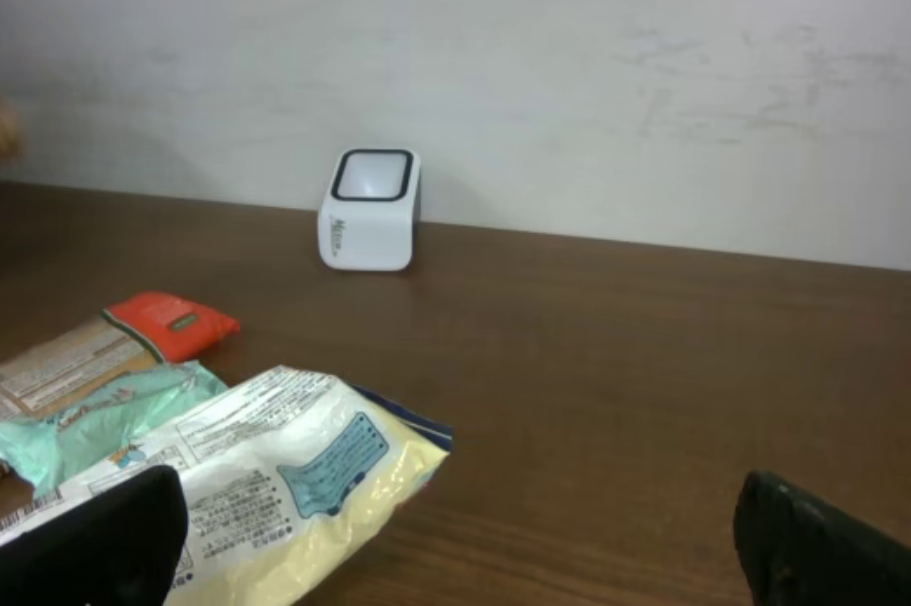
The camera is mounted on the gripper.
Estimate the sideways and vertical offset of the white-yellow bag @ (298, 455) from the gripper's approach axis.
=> 8.5 cm left / 13.0 cm down.
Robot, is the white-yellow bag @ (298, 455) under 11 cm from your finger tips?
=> No.
